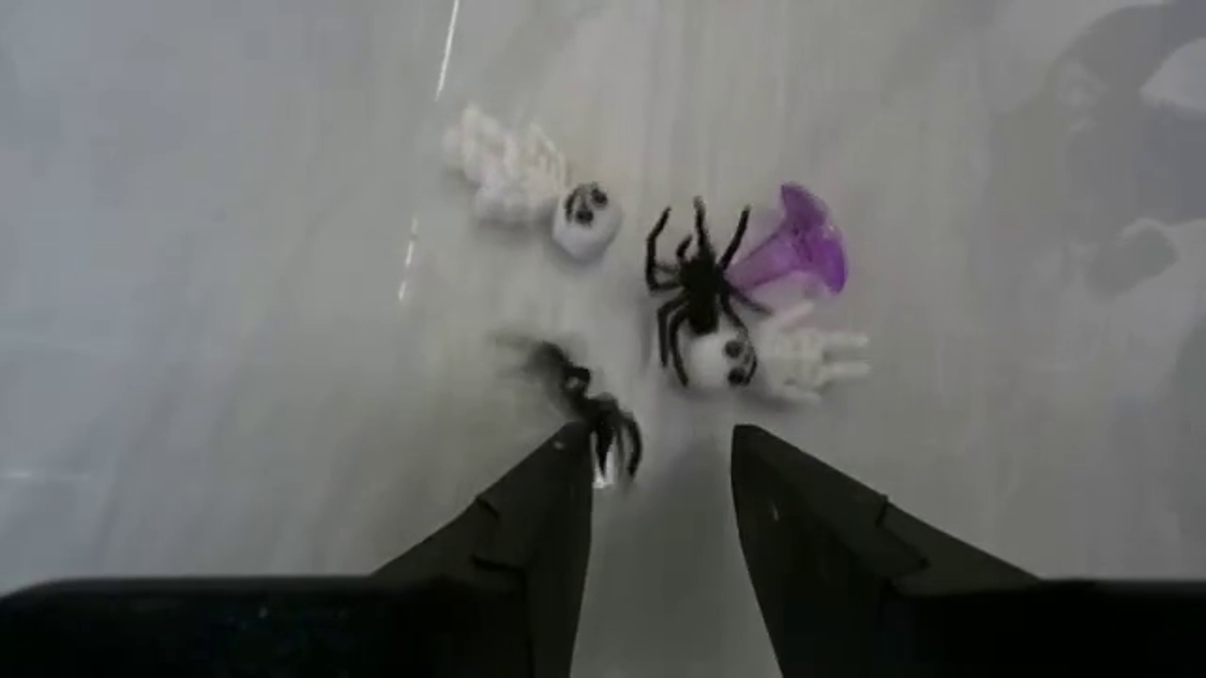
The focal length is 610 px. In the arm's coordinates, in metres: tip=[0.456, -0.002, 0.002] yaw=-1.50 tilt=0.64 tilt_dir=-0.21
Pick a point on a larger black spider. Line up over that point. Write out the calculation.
Larger black spider: at (696, 292)
Spot straight below the gripper: (659, 453)
Gap right in the picture ≈ 0.006 m
Gap up in the picture ≈ 0.030 m
Picture right, in the arm's axes = (cos(yaw), sin(yaw)) = (cos(-1.50), sin(-1.50)) = (0.071, -0.997)
Picture up, in the arm's axes = (-sin(yaw), cos(yaw)) = (0.997, 0.071)
Move = gap right × picture right + gap up × picture up = 0.006 × (0.071, -0.997) + 0.030 × (0.997, 0.071) = (0.030, -0.004) m
Target = tip + move = (0.456, -0.002) + (0.030, -0.004) = (0.486, -0.006) m
Distance to move = √(0.030² + (-0.004)²) = 0.030 m
Lined up before moving (within 0.02 m)? 0.030 ≥ 0.02, so no
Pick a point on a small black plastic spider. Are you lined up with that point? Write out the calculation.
Small black plastic spider: at (588, 407)
Spot straight below the gripper: (659, 453)
Gap right in the picture ≈ -0.013 m
Gap up in the picture ≈ 0.008 m
Picture right, in the arm's axes = (cos(yaw), sin(yaw)) = (cos(-1.50), sin(-1.50)) = (0.071, -0.997)
Picture up, in the arm's axes = (-sin(yaw), cos(yaw)) = (0.997, 0.071)
Move = gap right × picture right + gap up × picture up = -0.013 × (0.071, -0.997) + 0.008 × (0.997, 0.071) = (0.007, 0.014) m
Target = tip + move = (0.456, -0.002) + (0.007, 0.014) = (0.463, 0.012) m
Distance to move = √(0.007² + 0.014²) = 0.016 m
Lined up (within 0.02 m)? 0.016 < 0.02, so yes
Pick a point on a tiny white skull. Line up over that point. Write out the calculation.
Tiny white skull: at (586, 215)
Spot straight below the gripper: (659, 453)
Gap right in the picture ≈ -0.015 m
Gap up in the picture ≈ 0.042 m
Picture right, in the arm's axes = (cos(yaw), sin(yaw)) = (cos(-1.50), sin(-1.50)) = (0.071, -0.997)
Picture up, in the arm's axes = (-sin(yaw), cos(yaw)) = (0.997, 0.071)
Move = gap right × picture right + gap up × picture up = -0.015 × (0.071, -0.997) + 0.042 × (0.997, 0.071) = (0.041, 0.018) m
Target = tip + move = (0.456, -0.002) + (0.041, 0.018) = (0.497, 0.016) m
Distance to move = √(0.041² + 0.018²) = 0.045 m
Lined up before moving (within 0.02 m)? 0.045 ≥ 0.02, so no
